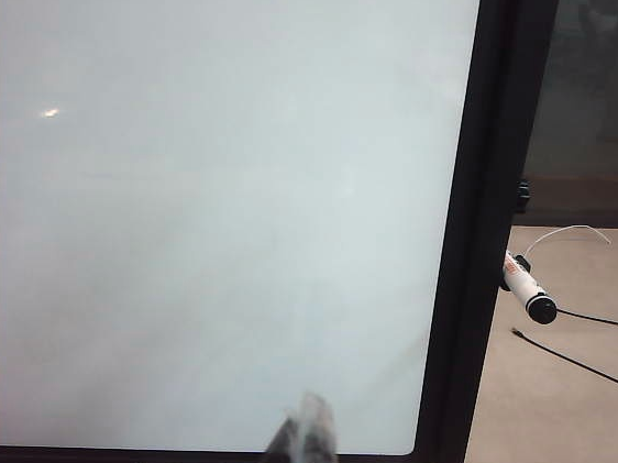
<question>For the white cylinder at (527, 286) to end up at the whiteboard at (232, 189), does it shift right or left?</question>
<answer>left</answer>
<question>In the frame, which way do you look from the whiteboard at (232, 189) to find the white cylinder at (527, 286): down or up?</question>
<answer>down</answer>
